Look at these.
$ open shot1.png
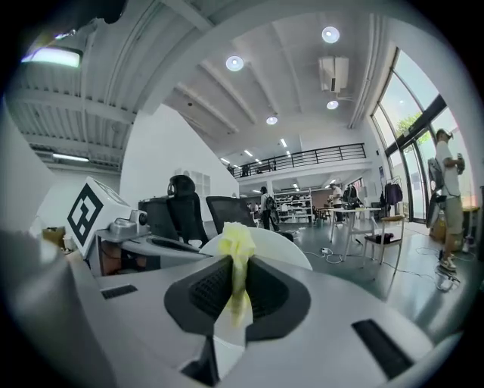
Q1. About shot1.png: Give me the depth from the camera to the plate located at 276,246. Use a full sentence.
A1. The depth at the plate located at 276,246 is 12 cm.

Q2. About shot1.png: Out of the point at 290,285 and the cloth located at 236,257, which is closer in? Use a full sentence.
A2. Comparing the point at 290,285 and the cloth located at 236,257, the smaller distance from the camera belongs to the point at 290,285.

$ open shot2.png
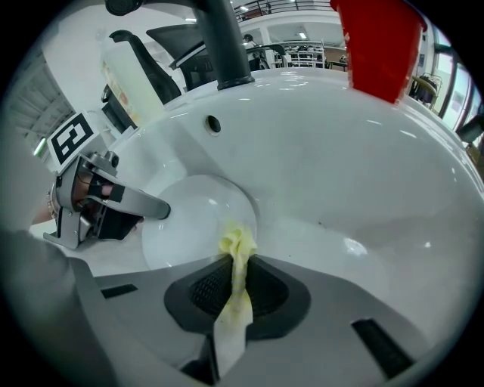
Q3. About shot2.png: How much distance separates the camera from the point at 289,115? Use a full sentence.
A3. The camera sees the point at 289,115 at a depth of 6 cm.

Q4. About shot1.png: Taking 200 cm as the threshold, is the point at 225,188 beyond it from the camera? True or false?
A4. True

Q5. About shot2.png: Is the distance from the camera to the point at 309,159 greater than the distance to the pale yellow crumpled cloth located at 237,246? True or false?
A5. False

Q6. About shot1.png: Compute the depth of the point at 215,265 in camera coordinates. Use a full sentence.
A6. The image puts the point at 215,265 at a depth of 8 cm.

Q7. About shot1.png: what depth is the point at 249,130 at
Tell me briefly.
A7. The point at 249,130 is at a depth of 609 cm.

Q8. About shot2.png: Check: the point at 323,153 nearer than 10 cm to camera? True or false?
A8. True

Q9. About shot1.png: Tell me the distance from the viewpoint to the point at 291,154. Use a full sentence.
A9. Relative to the camera, the point at 291,154 sits at a depth of 547 cm.

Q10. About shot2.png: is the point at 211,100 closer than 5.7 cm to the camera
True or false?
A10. False

